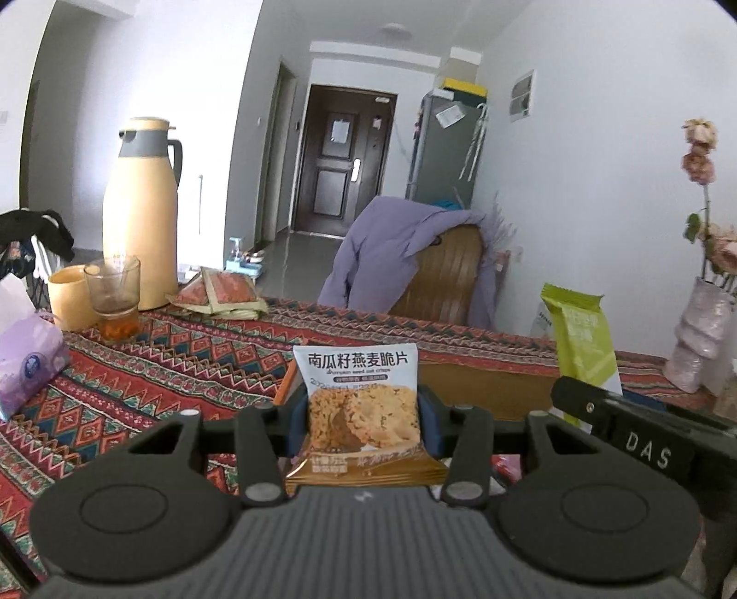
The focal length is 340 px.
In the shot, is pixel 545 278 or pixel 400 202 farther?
pixel 545 278

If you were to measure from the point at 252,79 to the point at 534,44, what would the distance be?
7.024 ft

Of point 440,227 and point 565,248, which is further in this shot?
point 565,248

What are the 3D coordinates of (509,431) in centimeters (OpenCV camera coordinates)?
(4.3, 3.7, 9.2)

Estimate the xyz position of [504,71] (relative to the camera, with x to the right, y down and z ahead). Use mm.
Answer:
(1107, -1882, 2104)

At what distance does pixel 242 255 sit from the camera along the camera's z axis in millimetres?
2830

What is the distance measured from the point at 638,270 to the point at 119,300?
1305 mm

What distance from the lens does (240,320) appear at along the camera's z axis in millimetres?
515

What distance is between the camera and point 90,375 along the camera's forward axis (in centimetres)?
31.2

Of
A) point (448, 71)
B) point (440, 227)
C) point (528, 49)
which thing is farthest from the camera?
point (448, 71)

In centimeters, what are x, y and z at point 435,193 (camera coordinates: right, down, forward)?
(61.9, -100.0, 287.5)

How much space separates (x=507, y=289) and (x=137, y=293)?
1912 millimetres

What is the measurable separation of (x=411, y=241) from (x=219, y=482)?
98.6cm

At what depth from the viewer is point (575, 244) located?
1258 millimetres

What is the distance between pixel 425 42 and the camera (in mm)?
3018

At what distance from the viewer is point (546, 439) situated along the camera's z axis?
0.251ft

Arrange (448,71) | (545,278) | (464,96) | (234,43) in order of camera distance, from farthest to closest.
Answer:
(448,71), (464,96), (234,43), (545,278)

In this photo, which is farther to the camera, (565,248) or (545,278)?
(545,278)

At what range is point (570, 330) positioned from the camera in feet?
0.58

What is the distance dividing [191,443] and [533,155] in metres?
2.11

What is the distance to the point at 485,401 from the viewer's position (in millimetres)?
378

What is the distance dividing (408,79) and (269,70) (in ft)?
6.96

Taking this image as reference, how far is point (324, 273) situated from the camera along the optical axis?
3.20 metres
